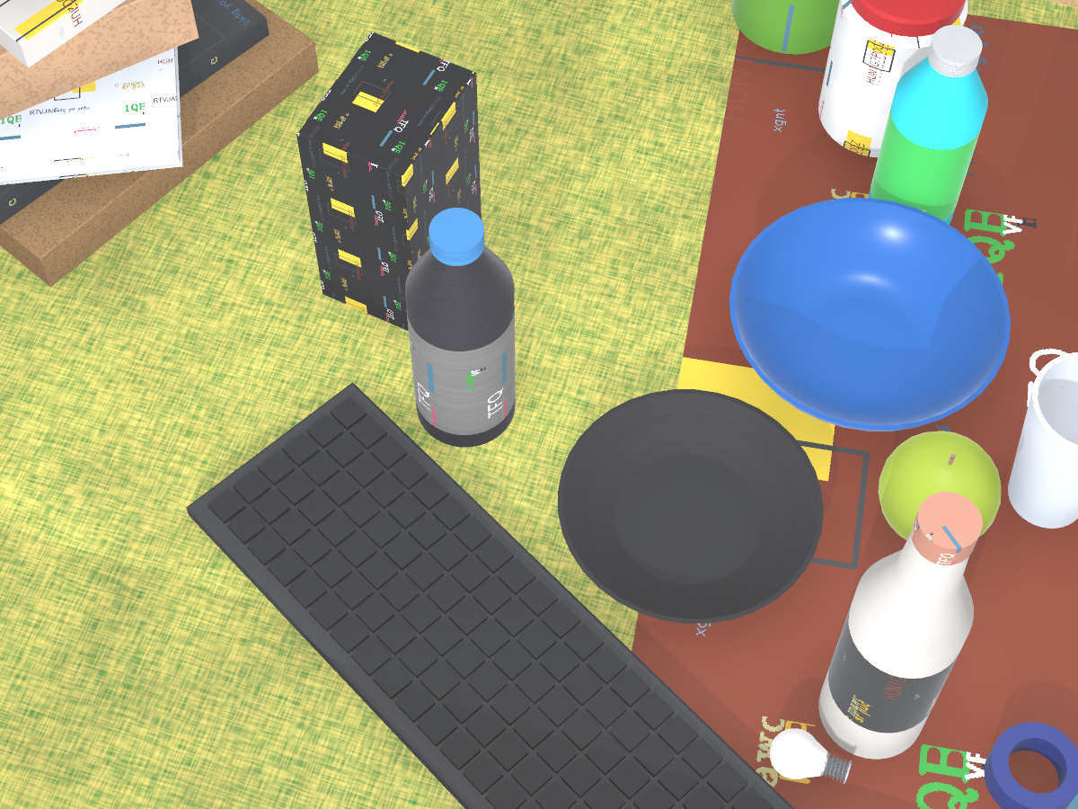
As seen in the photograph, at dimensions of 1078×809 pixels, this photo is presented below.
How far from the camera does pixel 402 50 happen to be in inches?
43.30

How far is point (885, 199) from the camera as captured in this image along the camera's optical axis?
1.21 m

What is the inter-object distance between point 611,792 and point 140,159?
50.3cm

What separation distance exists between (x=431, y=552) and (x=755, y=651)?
7.78 inches

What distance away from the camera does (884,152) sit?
1.19m

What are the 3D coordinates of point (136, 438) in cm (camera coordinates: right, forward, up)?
(-24.9, 115.0, -2.1)

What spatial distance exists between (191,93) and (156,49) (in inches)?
1.72

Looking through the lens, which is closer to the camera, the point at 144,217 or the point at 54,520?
the point at 54,520

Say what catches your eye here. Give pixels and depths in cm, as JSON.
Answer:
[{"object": "bowl", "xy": [870, 314], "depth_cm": 119.6}, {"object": "plate", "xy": [690, 506], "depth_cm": 112.2}]

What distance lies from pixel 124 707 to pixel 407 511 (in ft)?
0.65

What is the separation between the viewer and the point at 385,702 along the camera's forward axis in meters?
1.04

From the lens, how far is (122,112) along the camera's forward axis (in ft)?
3.93

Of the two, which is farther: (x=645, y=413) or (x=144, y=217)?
(x=144, y=217)

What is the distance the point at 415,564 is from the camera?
1086 mm

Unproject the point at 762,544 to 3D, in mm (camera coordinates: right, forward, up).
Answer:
(133, 1107, -83)

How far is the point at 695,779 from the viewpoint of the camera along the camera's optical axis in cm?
101.9

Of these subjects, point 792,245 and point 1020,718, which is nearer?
point 1020,718

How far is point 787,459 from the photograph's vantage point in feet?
3.68
